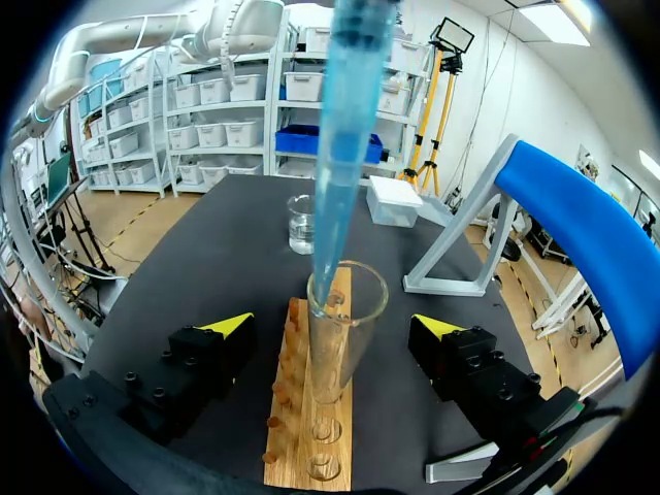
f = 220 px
Prompt: For the spot at (255, 164) and the spot at (413, 255), how much farther from the camera is the first? A rough figure will do.
Response: 1514 millimeters

Prompt: For the spot at (450, 167) and the spot at (282, 73), how much farther from the camera is the first? A rough figure will do.
Response: 806 millimeters

Prompt: For the spot at (168, 276) and the spot at (472, 202), how much farther from the camera is the first? A rough figure will do.
Response: 48 millimeters

Prompt: Determine the distance from the spot at (413, 255) to the spot at (255, 164). A rough figure will do.
Response: 1927 millimeters

